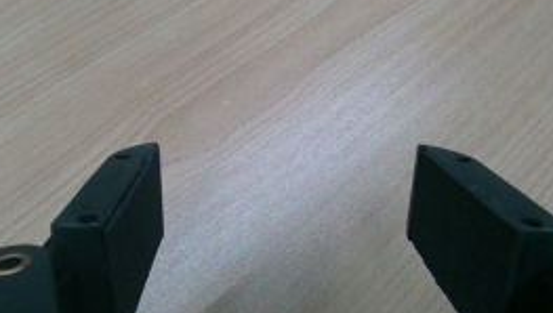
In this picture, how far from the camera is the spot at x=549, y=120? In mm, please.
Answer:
156
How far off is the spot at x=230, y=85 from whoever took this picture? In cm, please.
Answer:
16.7
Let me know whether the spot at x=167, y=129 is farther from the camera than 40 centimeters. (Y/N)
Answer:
N.
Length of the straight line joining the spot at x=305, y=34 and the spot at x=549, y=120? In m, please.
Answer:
0.090
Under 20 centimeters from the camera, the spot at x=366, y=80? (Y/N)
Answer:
Y.
